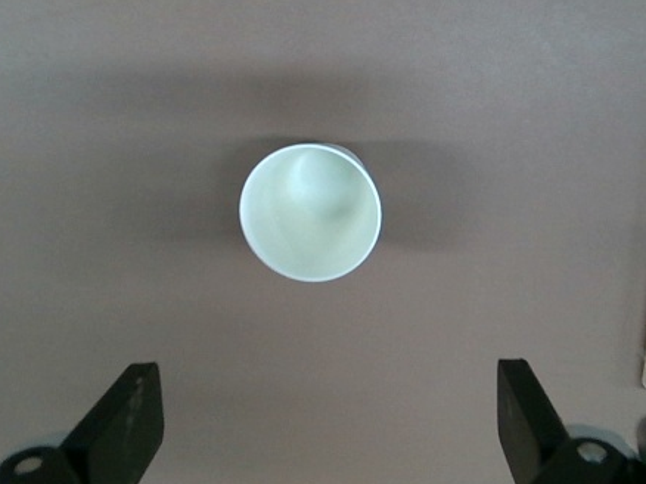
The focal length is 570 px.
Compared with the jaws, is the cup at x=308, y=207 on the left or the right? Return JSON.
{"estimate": "left"}
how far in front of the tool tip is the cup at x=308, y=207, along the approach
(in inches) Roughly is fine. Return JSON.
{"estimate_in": 9}
